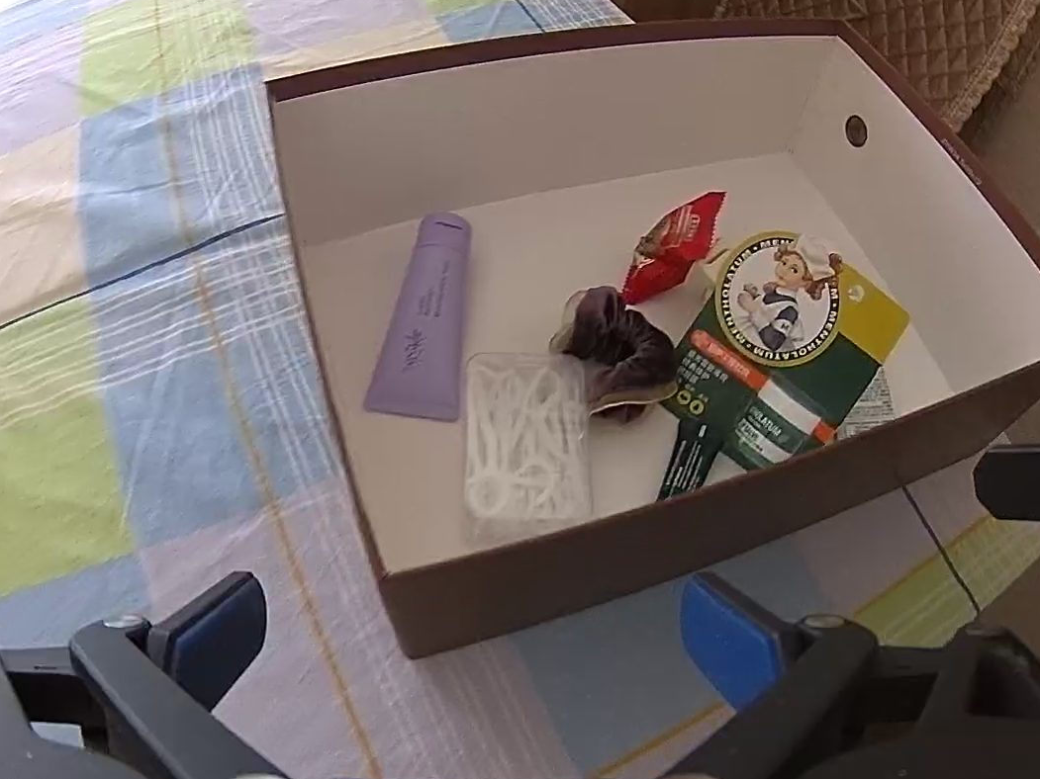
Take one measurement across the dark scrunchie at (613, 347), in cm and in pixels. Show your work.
Real size ≈ 6.2 cm
Opposite edges: (581, 291), (647, 405)
Size in pixels = √((647 - 581)² + (405 - 291)²) = 132 px
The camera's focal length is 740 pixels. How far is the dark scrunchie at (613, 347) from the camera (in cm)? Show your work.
Distance = focal length × real size / size in pixels = 740 × 6.2 / 132 = 34.8 cm
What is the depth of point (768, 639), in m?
0.101
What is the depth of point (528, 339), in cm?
37.6
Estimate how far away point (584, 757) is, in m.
0.277
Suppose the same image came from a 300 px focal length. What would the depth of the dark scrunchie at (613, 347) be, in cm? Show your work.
Distance = focal length × real size / size in pixels = 300 × 6.2 / 132 = 14.1 cm
